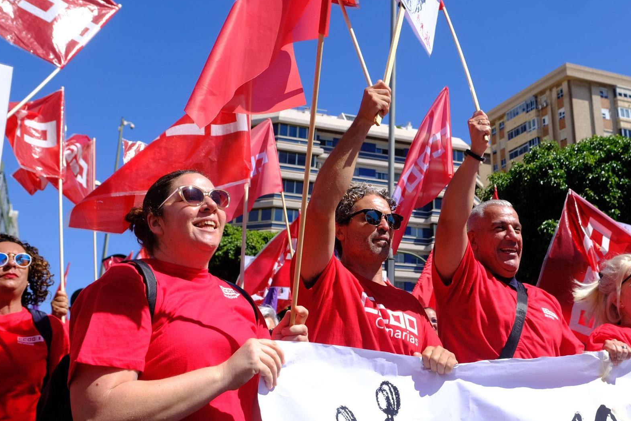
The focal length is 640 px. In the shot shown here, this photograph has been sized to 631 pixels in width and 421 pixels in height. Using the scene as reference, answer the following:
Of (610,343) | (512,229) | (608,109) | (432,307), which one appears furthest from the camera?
(608,109)

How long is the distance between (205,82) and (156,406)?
1.18m

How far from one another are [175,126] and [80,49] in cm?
95

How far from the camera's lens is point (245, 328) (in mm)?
2176

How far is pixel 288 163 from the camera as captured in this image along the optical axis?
44.9m

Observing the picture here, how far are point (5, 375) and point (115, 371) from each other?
5.63ft

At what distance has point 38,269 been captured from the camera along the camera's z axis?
4021mm

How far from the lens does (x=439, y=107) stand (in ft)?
22.9

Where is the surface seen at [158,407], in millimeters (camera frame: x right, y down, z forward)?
(-419, 525, 1712)

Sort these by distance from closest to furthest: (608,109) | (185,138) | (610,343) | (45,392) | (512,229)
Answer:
(45,392), (610,343), (512,229), (185,138), (608,109)

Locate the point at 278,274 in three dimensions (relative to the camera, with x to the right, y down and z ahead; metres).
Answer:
(-0.45, 0.76, 7.68)

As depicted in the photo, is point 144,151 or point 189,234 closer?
point 189,234

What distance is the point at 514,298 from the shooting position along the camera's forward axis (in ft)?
10.2

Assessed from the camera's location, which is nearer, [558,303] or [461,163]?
[461,163]

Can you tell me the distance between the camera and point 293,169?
146 feet

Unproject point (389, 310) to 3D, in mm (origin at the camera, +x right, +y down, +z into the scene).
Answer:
(317, 428, 2777)

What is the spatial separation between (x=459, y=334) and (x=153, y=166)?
2.63 m

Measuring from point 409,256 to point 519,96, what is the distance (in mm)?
14861

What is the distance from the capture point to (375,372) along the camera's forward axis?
2360 millimetres

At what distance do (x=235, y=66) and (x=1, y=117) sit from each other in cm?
156

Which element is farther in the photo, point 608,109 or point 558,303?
point 608,109

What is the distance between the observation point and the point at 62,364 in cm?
235

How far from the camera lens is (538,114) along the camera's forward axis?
4650 centimetres
